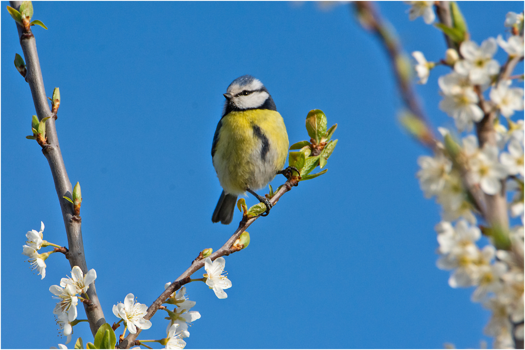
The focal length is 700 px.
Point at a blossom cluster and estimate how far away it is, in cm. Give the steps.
Position in the image: (70, 298)
Edges: (65, 343), (80, 267)
Span in pixels = √((80 − 65)² + (343 − 267)²) = 77 px
Real span ≈ 4.4 cm
Distance from the camera = focal length × real span / span in pixels = 700 × 4.4 / 77 = 40.0 cm
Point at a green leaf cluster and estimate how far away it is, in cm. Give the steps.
Position in the image: (313, 147)
Edges: (263, 205), (324, 113)
Span in pixels = √((324 − 263)² + (205 − 113)²) = 110 px
Real span ≈ 7.5 cm
Distance from the camera = focal length × real span / span in pixels = 700 × 7.5 / 110 = 47.7 cm
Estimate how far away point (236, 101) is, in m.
0.70
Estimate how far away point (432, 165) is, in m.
0.31
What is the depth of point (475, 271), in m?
0.30
